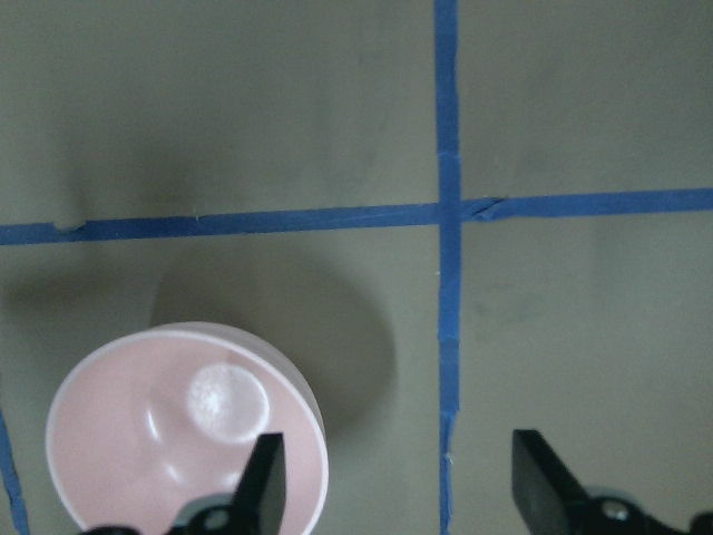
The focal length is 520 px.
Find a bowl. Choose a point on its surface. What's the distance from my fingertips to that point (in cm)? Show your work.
Where the fingertips would meet: at (397, 455), depth ≈ 16.0 cm
Bowl: at (183, 436), depth ≈ 26.2 cm
Ahead = object depth - fingertip depth = 26.2 - 16.0 = 10.2 cm
Right of the fingertips ≈ -10.1 cm
Down from the fingertips ≈ 2.7 cm
Straight-line distance = sqrt(ahead^2 + right^2 + down^2) = sqrt(10.2^2 + (-10.1)^2 + 2.7^2) = 14.6 cm
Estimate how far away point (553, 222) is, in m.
0.23
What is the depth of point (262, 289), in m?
0.25
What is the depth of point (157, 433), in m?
0.26
